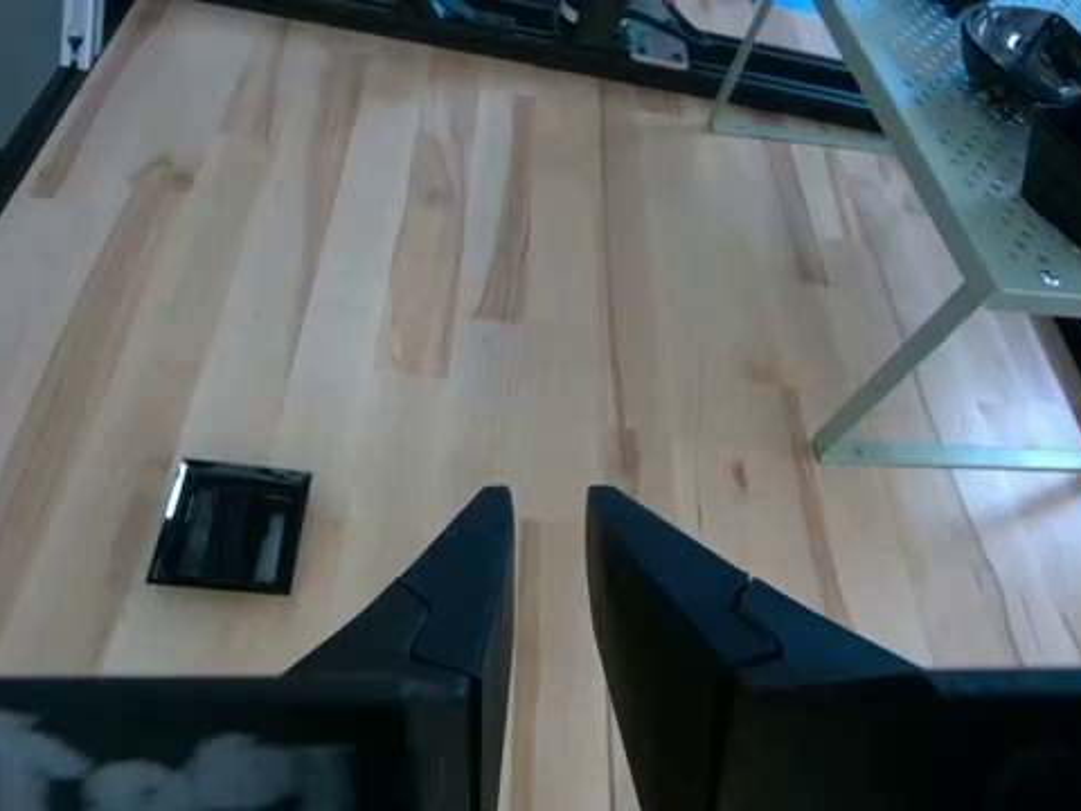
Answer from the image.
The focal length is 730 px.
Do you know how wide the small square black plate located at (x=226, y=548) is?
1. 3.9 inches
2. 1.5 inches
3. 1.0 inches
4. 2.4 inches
4
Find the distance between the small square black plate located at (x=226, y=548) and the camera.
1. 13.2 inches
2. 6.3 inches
1
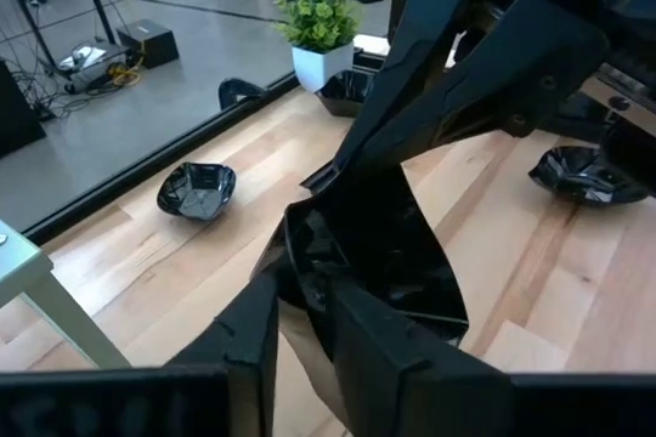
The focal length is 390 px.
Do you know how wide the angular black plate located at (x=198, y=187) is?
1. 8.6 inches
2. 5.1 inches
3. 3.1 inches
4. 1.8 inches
3
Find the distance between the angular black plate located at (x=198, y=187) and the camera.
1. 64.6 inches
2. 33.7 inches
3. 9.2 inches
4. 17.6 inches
4
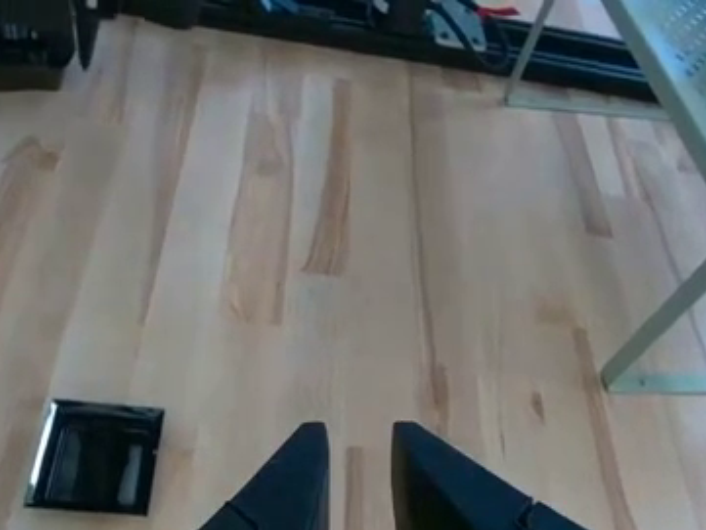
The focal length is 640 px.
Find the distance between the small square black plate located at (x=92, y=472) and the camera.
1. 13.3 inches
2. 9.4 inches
1
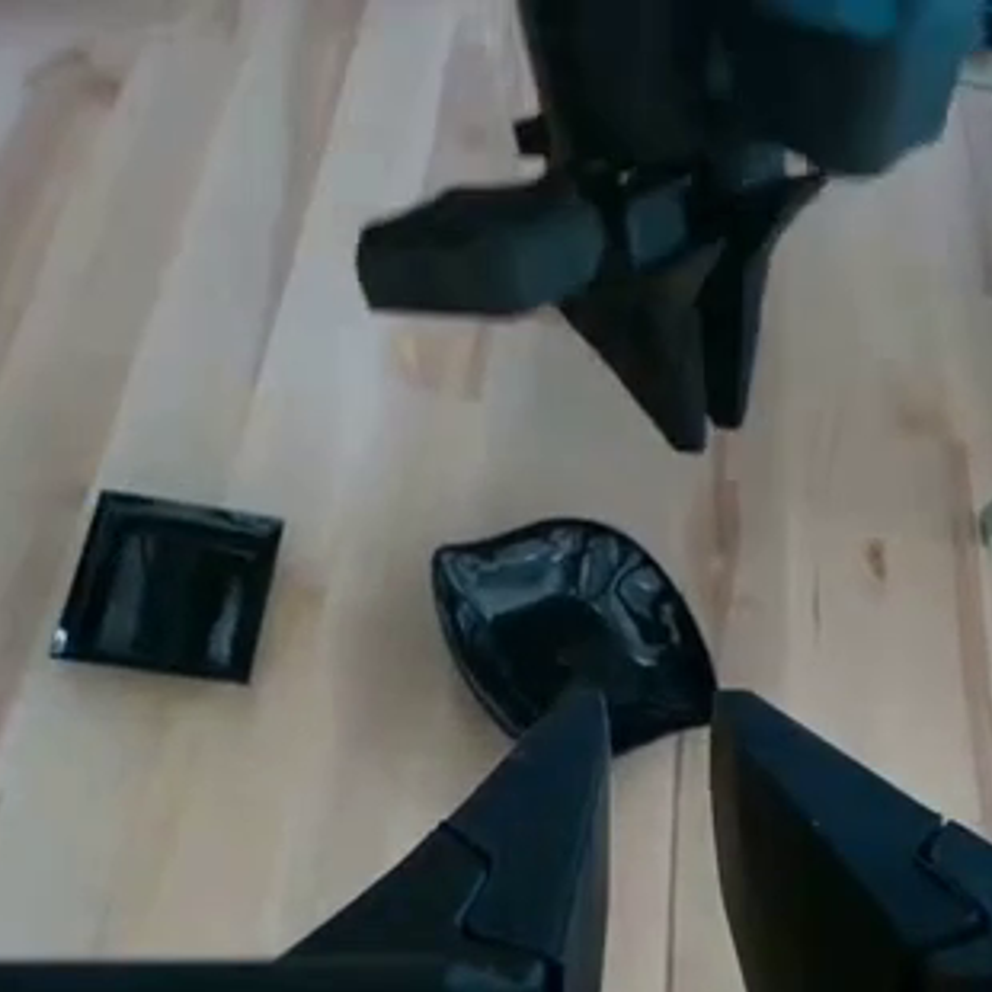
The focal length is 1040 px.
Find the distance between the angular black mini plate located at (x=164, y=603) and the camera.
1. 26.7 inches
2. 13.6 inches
2
